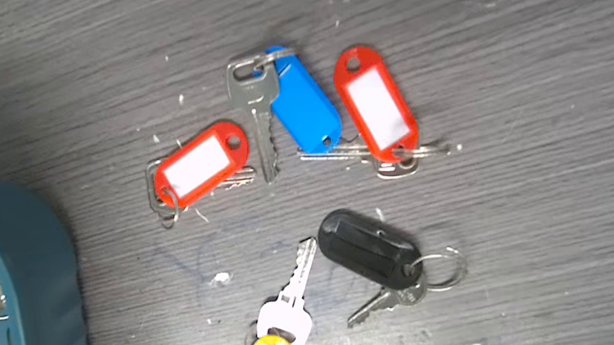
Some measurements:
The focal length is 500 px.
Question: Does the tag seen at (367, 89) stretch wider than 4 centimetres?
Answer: no

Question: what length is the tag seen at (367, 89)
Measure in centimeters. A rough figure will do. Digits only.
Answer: 5

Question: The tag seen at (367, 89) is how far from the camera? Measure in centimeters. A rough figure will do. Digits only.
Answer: 21

